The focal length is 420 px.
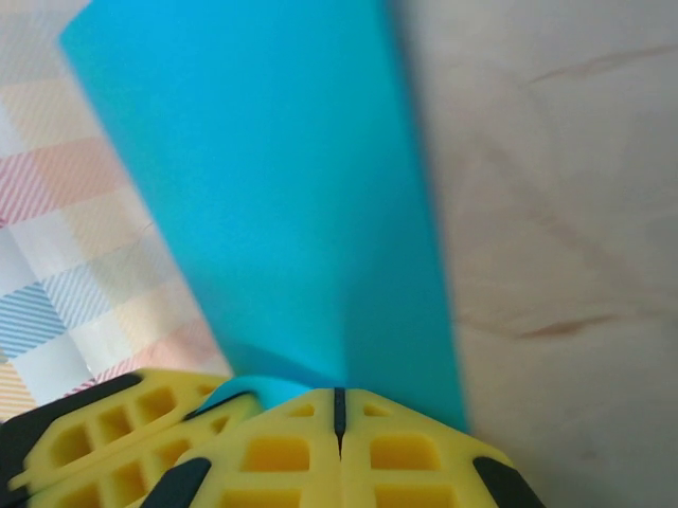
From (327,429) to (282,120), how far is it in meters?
0.05

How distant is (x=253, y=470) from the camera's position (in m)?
0.07

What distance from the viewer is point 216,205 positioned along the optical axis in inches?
3.99

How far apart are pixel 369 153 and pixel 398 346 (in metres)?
0.04

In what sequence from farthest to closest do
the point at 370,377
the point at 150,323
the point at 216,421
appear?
the point at 150,323, the point at 216,421, the point at 370,377

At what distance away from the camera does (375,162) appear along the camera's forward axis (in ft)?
0.20

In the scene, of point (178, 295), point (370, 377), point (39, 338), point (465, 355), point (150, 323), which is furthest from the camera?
point (39, 338)

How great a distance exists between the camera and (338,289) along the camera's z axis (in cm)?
8.2

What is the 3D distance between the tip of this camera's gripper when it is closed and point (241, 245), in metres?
0.05

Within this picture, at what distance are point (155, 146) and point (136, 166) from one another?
1.9cm

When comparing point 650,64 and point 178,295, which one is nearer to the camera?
point 650,64

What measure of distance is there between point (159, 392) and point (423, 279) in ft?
0.34

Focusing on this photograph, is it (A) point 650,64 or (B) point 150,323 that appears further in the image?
(B) point 150,323

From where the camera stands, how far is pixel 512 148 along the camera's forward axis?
0.157 ft

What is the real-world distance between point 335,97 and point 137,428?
0.11 m

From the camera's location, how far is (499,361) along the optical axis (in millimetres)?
63

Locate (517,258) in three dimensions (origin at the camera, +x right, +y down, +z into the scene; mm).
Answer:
(24, 0, 53)

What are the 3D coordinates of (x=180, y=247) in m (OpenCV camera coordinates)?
(-0.048, -0.003, 0.130)

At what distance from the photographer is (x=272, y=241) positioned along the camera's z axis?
0.300 ft

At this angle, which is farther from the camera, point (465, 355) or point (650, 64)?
point (465, 355)

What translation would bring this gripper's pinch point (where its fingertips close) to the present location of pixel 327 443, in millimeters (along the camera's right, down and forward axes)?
(-2, -5, -26)

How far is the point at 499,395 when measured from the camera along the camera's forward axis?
6.6 cm

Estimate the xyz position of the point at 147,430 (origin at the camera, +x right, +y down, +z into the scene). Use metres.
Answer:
(-0.054, 0.051, 0.120)

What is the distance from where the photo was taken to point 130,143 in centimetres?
11.8

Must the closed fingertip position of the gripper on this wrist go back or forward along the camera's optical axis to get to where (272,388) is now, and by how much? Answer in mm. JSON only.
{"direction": "forward", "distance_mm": 31}

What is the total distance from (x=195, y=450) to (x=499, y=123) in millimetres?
65

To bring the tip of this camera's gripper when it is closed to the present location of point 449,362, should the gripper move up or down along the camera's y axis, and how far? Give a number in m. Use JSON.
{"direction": "up", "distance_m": 0.017}
